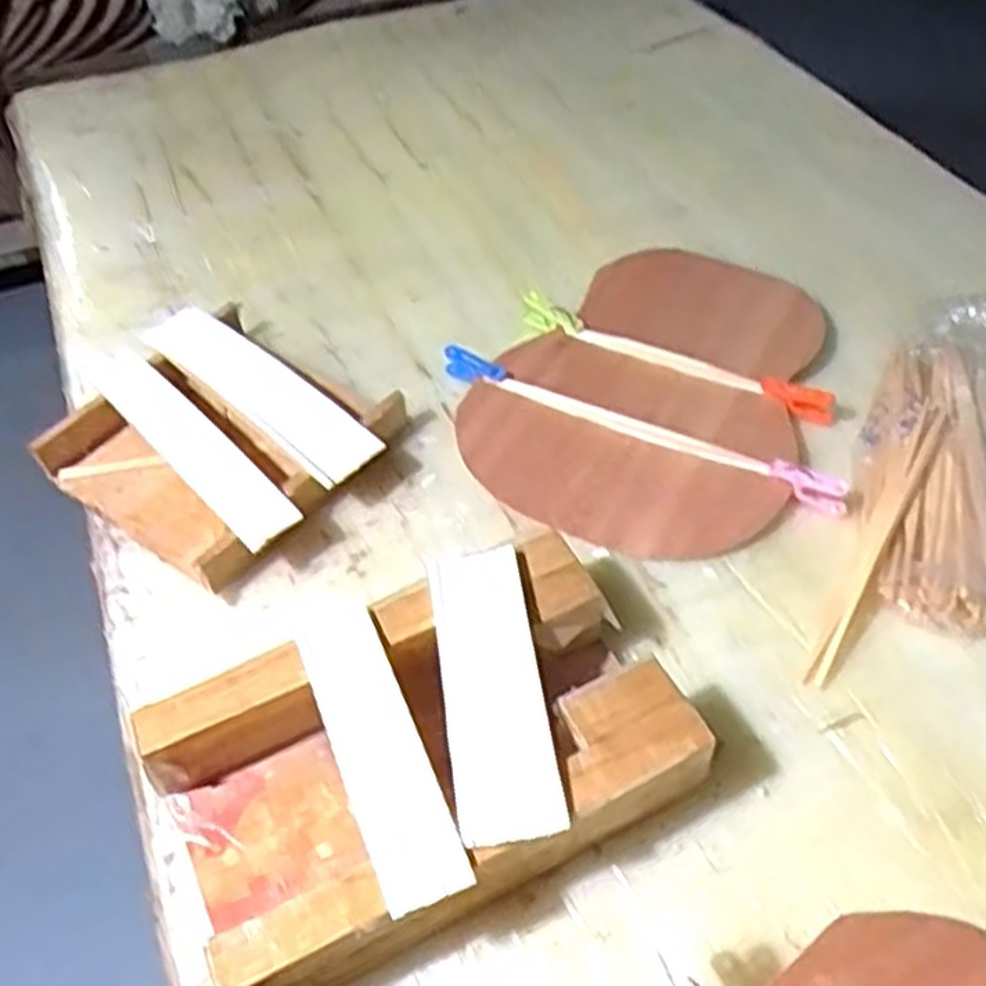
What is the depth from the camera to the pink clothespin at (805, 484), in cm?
66.8
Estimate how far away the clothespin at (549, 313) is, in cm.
78.5
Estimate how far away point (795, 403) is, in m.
0.718
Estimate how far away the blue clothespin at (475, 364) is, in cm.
76.1
